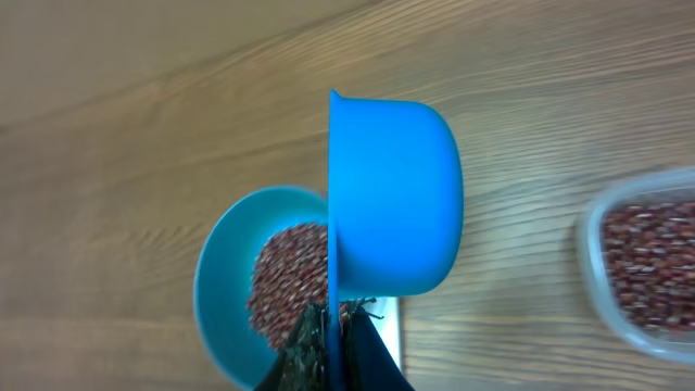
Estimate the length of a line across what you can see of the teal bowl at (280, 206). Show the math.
Real size ≈ 16.0 cm
Edges: (216, 364), (282, 187)
Apparent size = √((282 - 216)² + (364 - 187)²) = 189 px
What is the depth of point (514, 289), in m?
0.312
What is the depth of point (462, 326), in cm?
32.2
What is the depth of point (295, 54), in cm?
47.0
